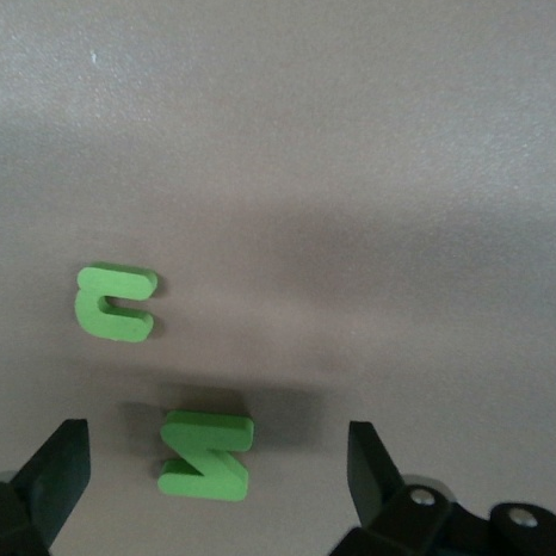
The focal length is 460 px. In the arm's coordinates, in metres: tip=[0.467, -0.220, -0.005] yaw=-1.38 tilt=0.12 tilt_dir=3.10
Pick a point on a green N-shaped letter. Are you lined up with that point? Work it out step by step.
Green N-shaped letter: pixel (208, 473)
Where the gripper would land: (218, 449)
Error right in the image ≈ -0.003 m
Error up in the image ≈ -0.006 m
Image right, in the arm's axes = (cos(yaw), sin(yaw)) = (cos(-1.38), sin(-1.38)) = (0.190, -0.982)
Image up, in the arm's axes = (-sin(yaw), cos(yaw)) = (0.982, 0.190)
Move = error right × image right + error up × image up = -0.003 × (0.190, -0.982) + (-0.006) × (0.982, 0.190) = (-0.006, 0.002) m
Goal = tip + move = (0.467, -0.220) + (-0.006, 0.002) = (0.461, -0.218) m
Length of the move = √((-0.006)² + 0.002²) = 0.006 m
Lined up (within 0.02 m)? 0.006 < 0.02, so yes
